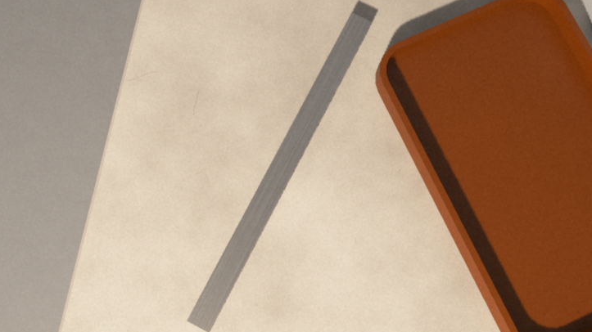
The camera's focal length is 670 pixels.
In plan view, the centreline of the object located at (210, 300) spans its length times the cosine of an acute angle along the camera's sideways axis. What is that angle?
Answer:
approx. 63°
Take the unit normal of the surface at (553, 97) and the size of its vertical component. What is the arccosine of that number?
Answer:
approx. 0°
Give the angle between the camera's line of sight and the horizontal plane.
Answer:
approx. 78°
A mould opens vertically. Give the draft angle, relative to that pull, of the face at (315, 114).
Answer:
approx. 90°
